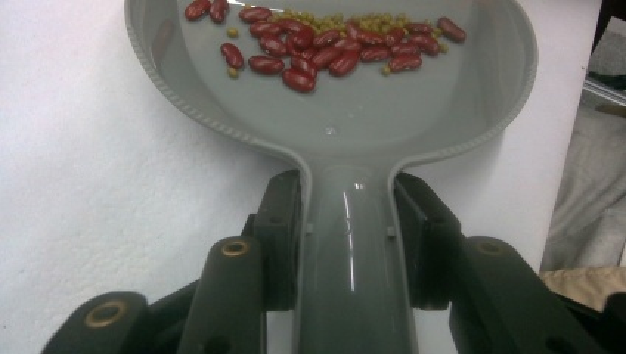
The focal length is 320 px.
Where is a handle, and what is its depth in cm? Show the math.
Position in the image: (353, 306)
Opposite edges: (298, 260), (402, 260)
Size in the image = 402 - 298 = 104 px
Real size ≈ 2.6 cm
Distance = focal length · real size / size in the image = 320 · 2.6 / 104 = 8.0 cm
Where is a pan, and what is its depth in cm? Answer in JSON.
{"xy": [377, 123], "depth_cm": 15.7}
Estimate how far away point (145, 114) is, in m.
0.14
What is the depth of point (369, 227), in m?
0.09
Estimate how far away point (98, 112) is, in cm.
13.7
